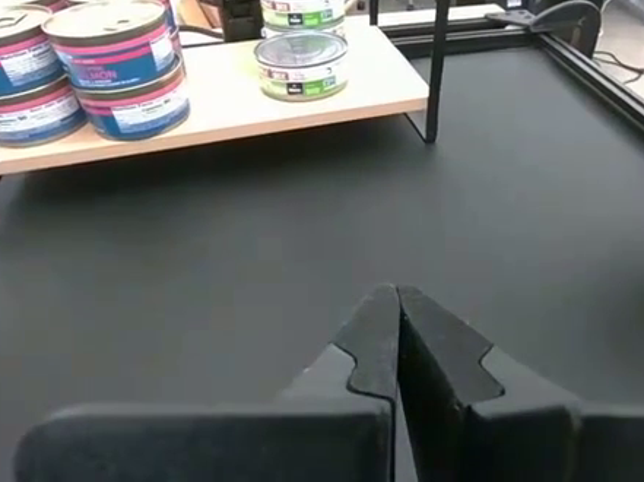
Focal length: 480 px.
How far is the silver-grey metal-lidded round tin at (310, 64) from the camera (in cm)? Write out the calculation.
Actual span ≈ 7.2 cm
Edges: (259, 69), (343, 62)
Span in pixels = √((343 − 259)² + (69 − 62)²) = 84 px
Depth = focal length × actual span ÷ span in pixels = 480 × 7.2 ÷ 84 = 41.1 cm
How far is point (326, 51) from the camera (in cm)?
40.2
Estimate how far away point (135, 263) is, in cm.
33.8
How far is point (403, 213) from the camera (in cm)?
36.8
